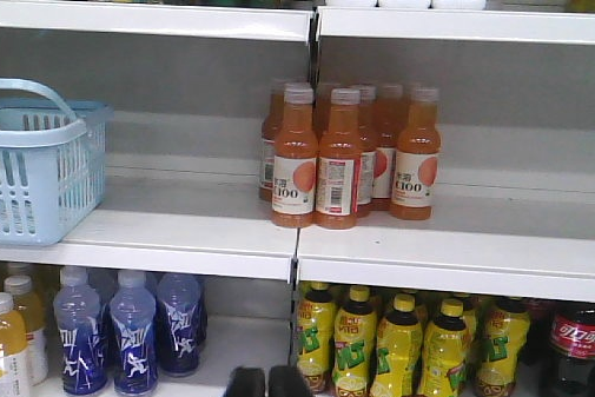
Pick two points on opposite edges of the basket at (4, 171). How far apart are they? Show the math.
Physical size ≈ 20.7 cm
Edge pixels: (1, 243), (10, 79)
Apparent size = √((10 - 1)² + (243 - 79)²) = 164 px
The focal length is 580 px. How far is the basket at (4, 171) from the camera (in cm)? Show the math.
Distance = focal length × physical size / apparent size = 580 × 20.7 / 164 = 73.2 cm
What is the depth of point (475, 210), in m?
0.972
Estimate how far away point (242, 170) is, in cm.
108.1
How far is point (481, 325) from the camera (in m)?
0.952
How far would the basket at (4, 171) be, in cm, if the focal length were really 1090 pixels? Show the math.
Distance = focal length × physical size / apparent size = 1090 × 20.7 / 164 = 137.6 cm
